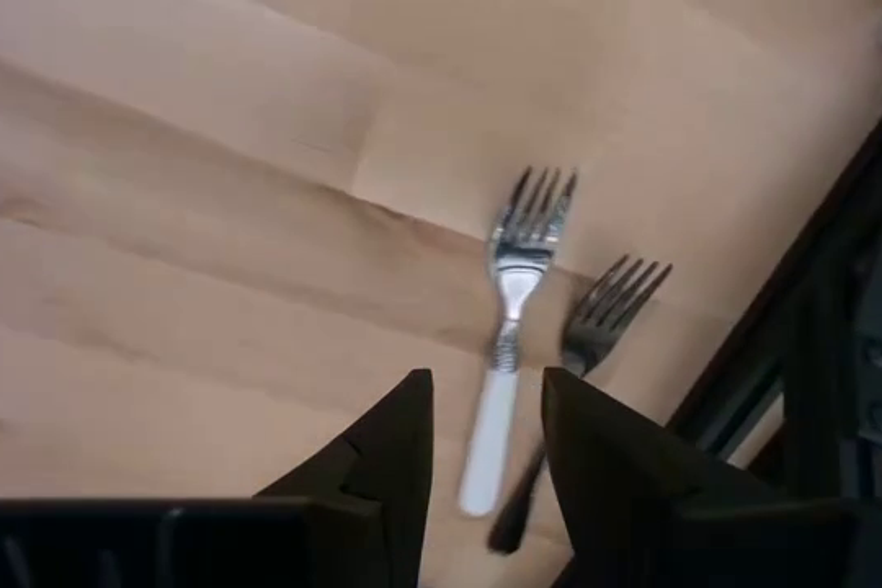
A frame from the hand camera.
The gripper tips — how far from the white-handled fork at (x=507, y=368)? (in inches)
Answer: 4.2 inches
